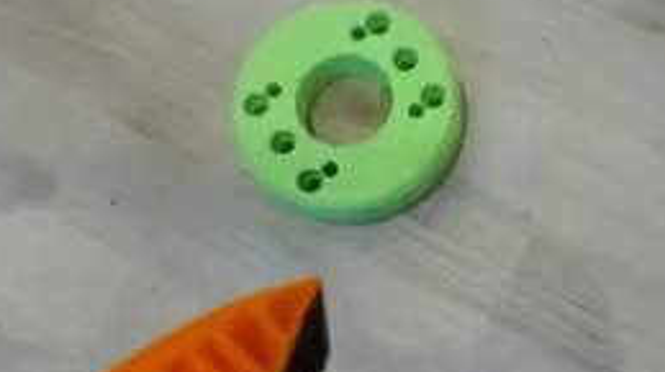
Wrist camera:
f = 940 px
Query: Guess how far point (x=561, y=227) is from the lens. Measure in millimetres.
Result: 362
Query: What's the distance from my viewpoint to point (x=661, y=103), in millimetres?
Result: 369
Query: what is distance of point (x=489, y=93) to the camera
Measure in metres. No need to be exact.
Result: 0.39
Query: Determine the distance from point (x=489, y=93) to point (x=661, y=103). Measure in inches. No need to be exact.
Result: 3
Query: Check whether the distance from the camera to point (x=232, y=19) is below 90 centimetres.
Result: yes
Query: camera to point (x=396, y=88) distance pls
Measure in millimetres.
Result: 373
